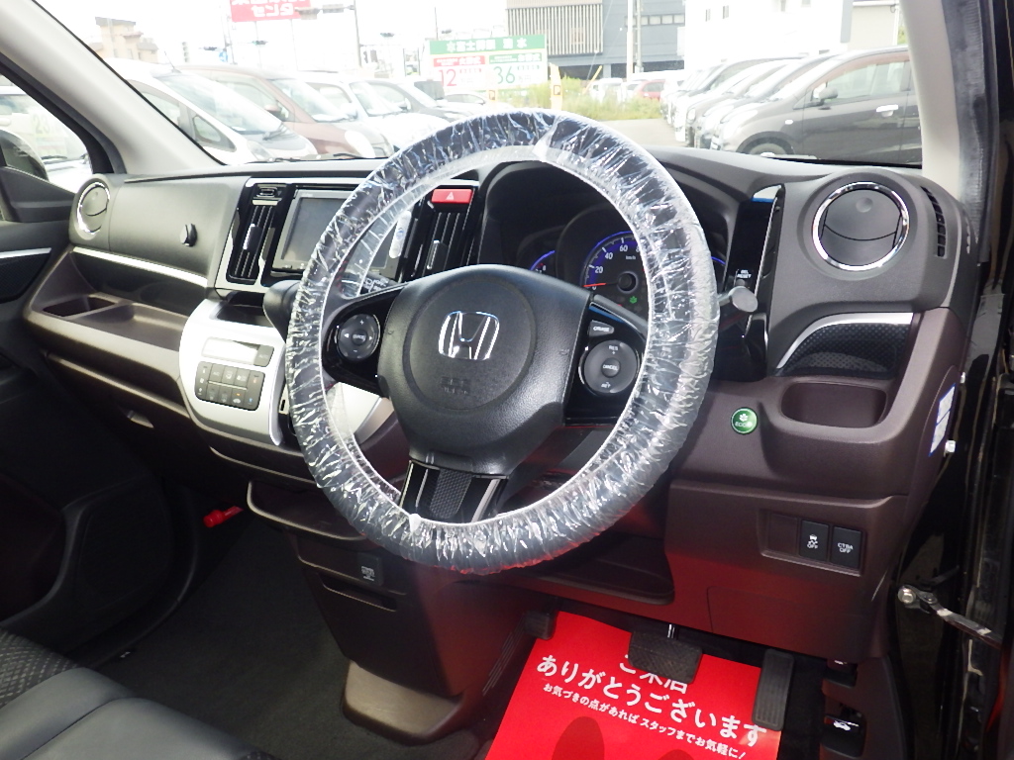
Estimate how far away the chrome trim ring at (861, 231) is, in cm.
78.5
